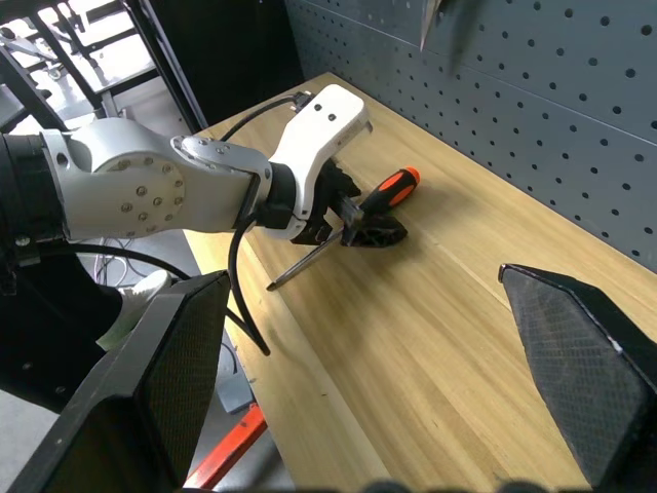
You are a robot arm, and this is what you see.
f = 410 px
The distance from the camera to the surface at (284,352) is 0.322 m.
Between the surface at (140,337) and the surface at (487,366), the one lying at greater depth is the surface at (487,366).
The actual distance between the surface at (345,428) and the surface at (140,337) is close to 0.233 m.
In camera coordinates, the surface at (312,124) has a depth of 0.303 m.
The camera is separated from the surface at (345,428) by 0.273 m.
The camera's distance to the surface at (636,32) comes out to 0.221 m.
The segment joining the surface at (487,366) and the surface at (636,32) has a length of 0.216 m.
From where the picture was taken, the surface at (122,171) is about 0.216 m away.
